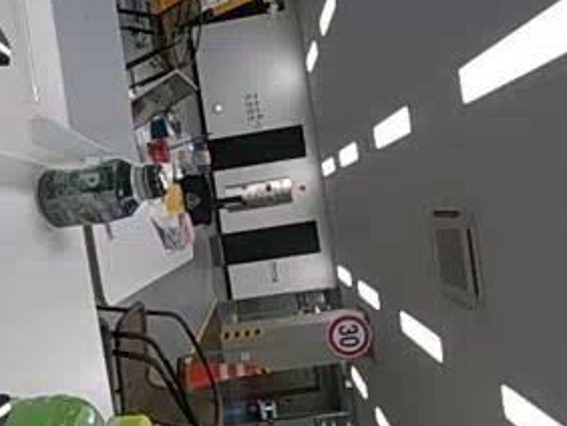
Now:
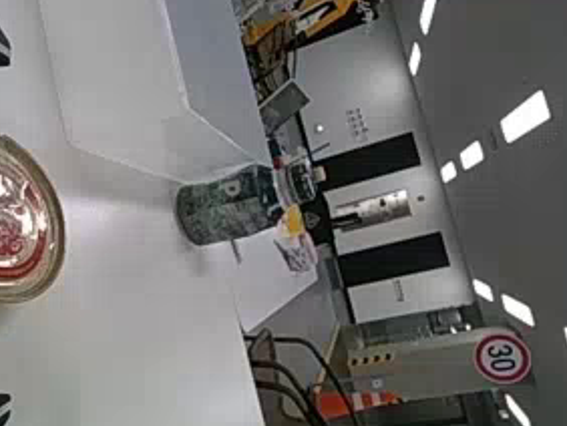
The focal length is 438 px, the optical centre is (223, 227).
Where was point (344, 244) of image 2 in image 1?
[229, 223]
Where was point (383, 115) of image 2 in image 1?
[278, 104]
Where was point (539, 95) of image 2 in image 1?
[405, 110]
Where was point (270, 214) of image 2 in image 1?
[124, 205]
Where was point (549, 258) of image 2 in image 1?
[397, 252]
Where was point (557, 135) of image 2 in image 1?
[414, 148]
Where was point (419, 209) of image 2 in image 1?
[299, 198]
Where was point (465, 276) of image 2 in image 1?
[332, 262]
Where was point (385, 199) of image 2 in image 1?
[271, 185]
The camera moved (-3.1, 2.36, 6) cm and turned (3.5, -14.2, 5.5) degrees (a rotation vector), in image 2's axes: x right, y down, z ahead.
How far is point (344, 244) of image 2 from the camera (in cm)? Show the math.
In image 1: (229, 223)
Lens distortion: small
With the camera's turn undone = (229, 223) rotated by (-3.5, 14.2, -5.5) degrees = (341, 244)
Parallax in x = 341 - 344 = -3 px, too small to triangulate
Estimated depth ≈ 697.5 cm
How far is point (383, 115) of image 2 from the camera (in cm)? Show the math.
In image 1: (278, 104)
Lens distortion: small
With the camera's turn undone = (278, 104) rotated by (-3.5, 14.2, -5.5) degrees = (381, 116)
Parallax in x = 381 - 383 = -2 px, too small to triangulate
Estimated depth ≈ 675.6 cm
